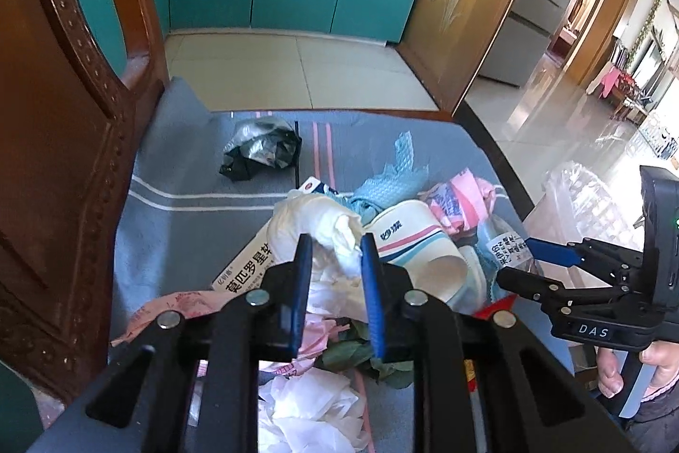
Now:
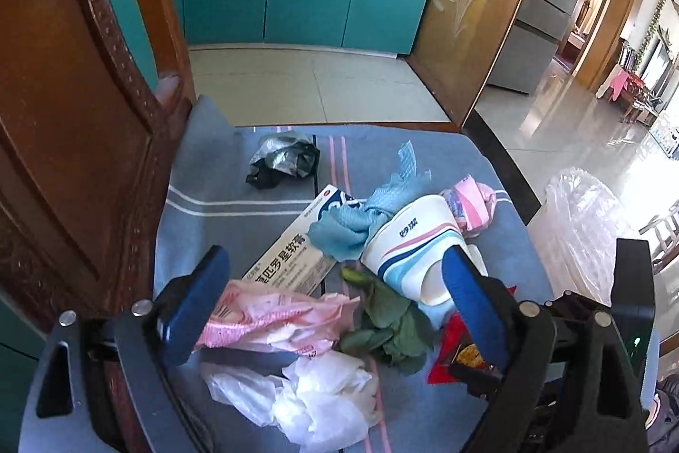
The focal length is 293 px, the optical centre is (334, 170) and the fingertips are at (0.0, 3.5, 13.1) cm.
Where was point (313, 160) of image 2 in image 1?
[294, 149]
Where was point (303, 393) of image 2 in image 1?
[280, 419]
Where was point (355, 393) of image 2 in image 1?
[339, 417]
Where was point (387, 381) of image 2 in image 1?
[375, 398]
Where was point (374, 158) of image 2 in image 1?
[362, 148]
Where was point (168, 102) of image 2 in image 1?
[134, 85]
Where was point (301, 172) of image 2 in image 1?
[281, 162]
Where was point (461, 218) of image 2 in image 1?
[457, 217]
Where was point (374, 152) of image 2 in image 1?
[362, 141]
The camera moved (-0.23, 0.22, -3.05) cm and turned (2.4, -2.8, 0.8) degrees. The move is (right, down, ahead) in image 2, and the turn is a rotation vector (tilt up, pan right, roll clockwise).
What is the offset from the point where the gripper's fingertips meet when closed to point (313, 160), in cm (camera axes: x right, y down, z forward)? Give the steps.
Same point in image 1: (294, 149)
Lens distortion: small
Corrected for the turn = (294, 149) rotated by (-2.4, 2.8, -0.8) degrees = (308, 162)
Shift in x = 308 − 313 = -5 px, too small to triangulate
Depth ≈ 29.9 cm
Right of the camera = (x − centre x) × depth ÷ focal length = (313 − 334) × 29.9 ÷ 293 = -2.1 cm
Down from the camera = (y − centre y) × depth ÷ focal length = (160 − 170) × 29.9 ÷ 293 = -1.0 cm
From the fingertips = (right, down, depth) − fingertips = (-2.1, -1.0, 29.9) − (0.0, 3.5, 13.1) = (-2.1, -4.5, 16.8) cm
If I closed now, would that point be between the fingertips? no
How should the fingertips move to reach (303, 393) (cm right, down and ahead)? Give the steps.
Same point in image 1: (280, 419)
Lens distortion: too large to triangulate
Depth ≈ 13.2 cm
Right of the camera ≈ -1.8 cm
Down from the camera ≈ 12.9 cm
From the fingertips = (right, down, depth) − fingertips = (-1.8, 12.9, 13.2) − (0.0, 3.5, 13.1) = (-1.8, 9.4, 0.1) cm
If I closed now, would that point be between the fingertips? no
